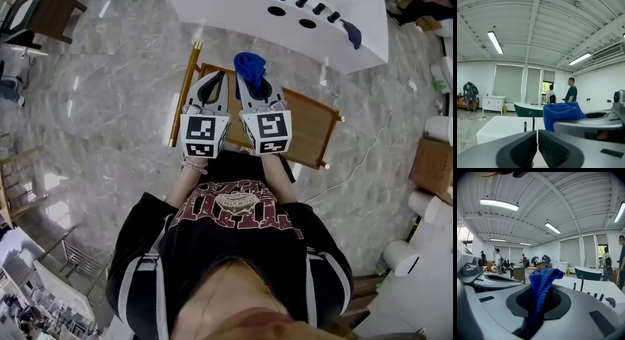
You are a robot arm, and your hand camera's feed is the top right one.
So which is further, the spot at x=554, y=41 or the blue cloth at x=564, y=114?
the spot at x=554, y=41

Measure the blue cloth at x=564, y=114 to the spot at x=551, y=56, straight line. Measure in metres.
3.5 m

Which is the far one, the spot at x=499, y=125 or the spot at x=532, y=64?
the spot at x=532, y=64

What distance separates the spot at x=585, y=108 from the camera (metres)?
3.3 m

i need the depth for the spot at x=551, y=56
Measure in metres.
3.3 m

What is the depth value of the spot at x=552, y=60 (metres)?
3.8 m

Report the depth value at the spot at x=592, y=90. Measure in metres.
3.2 m

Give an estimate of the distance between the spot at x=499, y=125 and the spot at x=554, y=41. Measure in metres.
2.8 m

